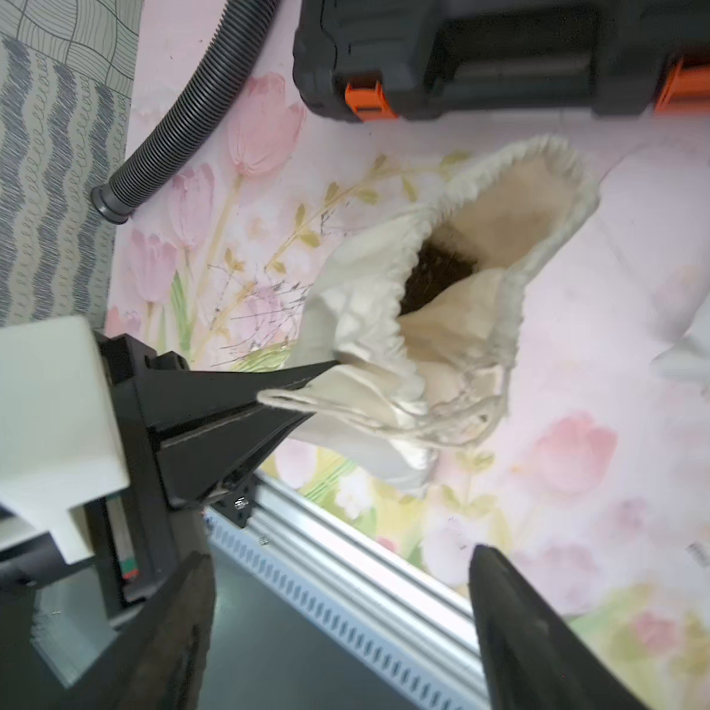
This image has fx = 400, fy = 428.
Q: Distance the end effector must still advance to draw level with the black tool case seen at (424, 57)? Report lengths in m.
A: 0.294 meters
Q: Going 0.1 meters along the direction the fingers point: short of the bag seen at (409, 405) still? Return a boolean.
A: false
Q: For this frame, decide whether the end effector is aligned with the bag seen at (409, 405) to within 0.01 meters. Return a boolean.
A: false
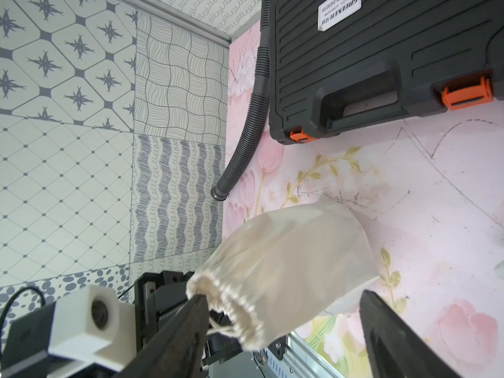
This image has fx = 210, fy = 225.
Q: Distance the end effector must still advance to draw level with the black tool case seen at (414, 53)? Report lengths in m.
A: 0.194 meters
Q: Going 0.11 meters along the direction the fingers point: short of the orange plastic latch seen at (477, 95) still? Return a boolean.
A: true
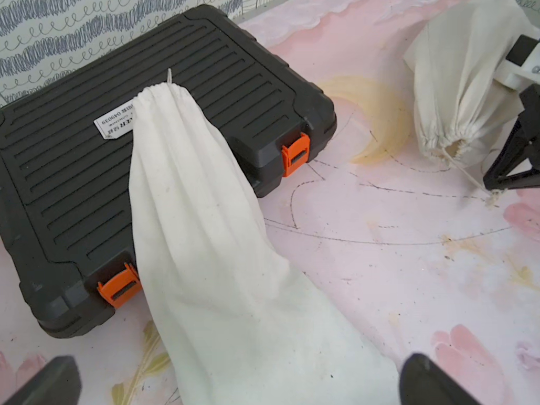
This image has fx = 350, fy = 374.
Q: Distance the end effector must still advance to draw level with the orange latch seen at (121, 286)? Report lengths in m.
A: 0.190 meters
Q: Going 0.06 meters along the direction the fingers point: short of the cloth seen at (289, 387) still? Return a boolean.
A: true
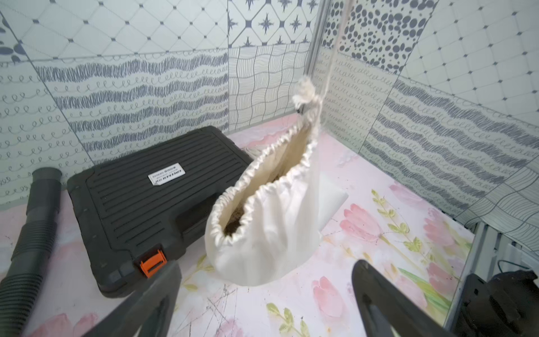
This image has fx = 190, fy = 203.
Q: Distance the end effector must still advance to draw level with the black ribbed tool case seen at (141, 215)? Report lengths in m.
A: 0.217 meters
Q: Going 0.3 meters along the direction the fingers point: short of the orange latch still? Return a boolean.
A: false
